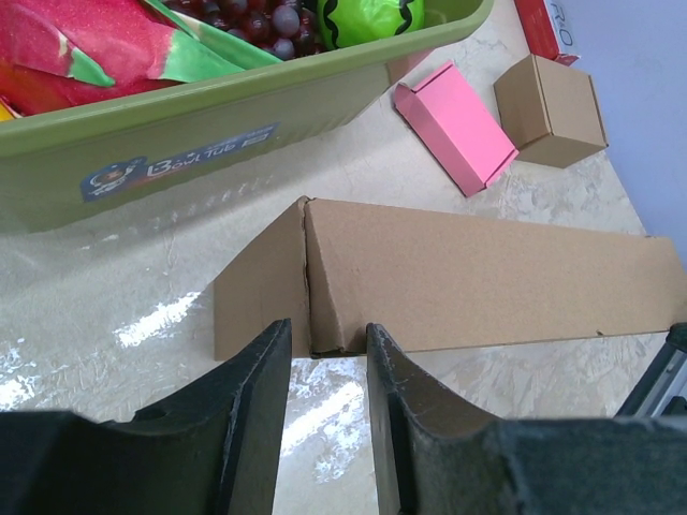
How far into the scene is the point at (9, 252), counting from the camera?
~25.8 cm
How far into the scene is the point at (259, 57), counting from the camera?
~26.2 cm
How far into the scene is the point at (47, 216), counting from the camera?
~22.3 cm
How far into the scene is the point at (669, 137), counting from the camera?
~60.0 cm
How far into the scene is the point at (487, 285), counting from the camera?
~18.5 cm
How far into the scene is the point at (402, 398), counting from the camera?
~8.1 cm
